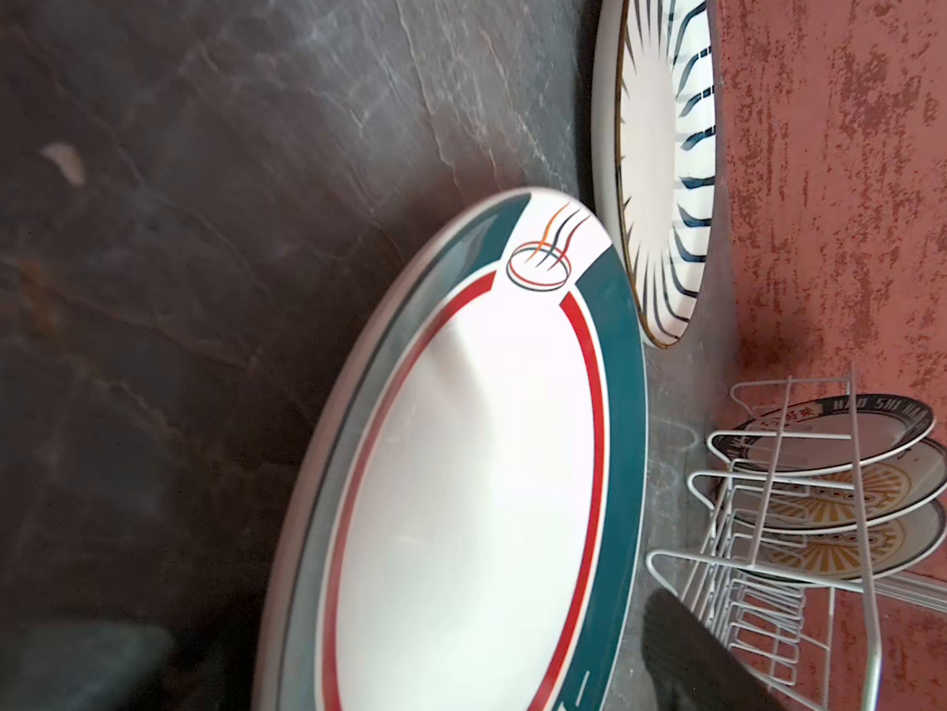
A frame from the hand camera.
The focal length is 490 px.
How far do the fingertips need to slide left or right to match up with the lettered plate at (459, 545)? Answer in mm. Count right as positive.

4

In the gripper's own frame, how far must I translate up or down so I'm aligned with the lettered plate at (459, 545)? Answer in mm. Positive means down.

26

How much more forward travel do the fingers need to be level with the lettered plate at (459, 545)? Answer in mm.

41

